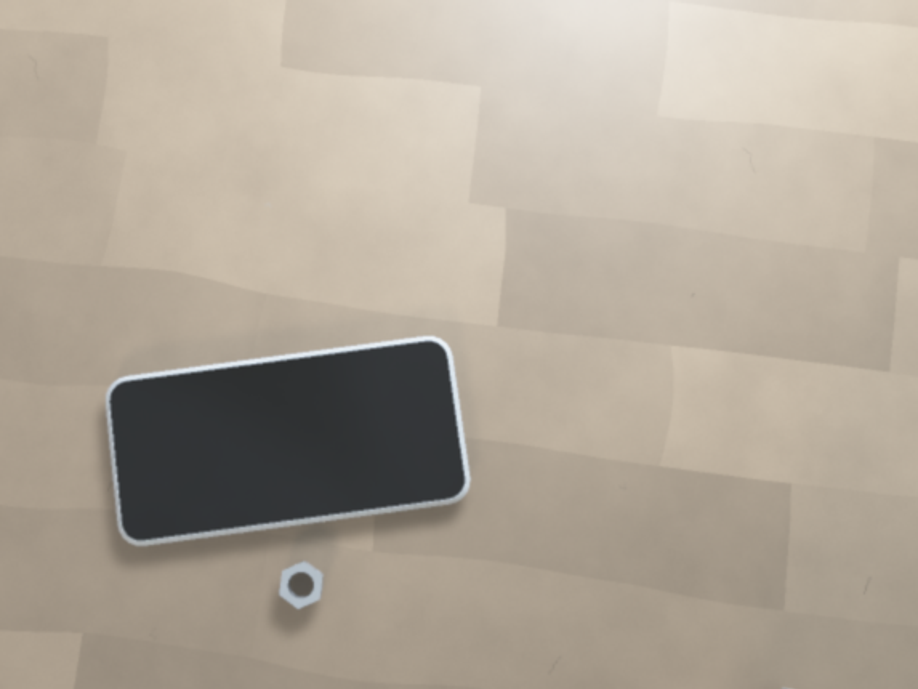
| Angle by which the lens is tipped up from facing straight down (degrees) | 10° |
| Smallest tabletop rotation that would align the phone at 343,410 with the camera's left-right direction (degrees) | 8° |
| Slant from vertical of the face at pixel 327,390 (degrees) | 90° |
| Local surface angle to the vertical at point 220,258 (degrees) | 90° |
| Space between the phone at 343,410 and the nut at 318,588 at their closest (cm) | 1.5 centimetres |
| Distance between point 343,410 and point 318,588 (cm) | 7.1 centimetres |
